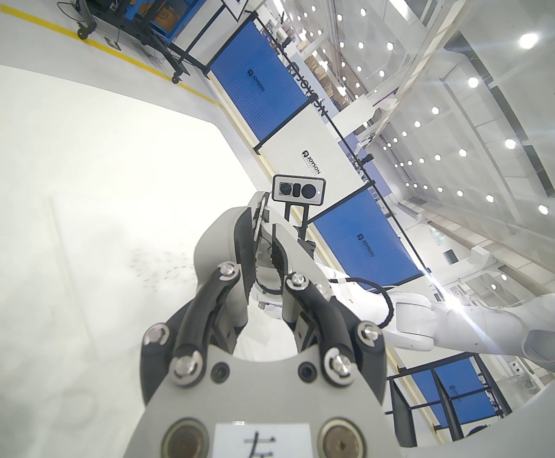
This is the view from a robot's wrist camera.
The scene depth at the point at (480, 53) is 2.78 m.
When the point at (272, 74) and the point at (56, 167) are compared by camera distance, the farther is the point at (272, 74).
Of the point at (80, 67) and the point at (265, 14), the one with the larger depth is the point at (265, 14).
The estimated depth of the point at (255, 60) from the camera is 2.90 m.
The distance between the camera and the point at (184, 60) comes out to 2.78 m.
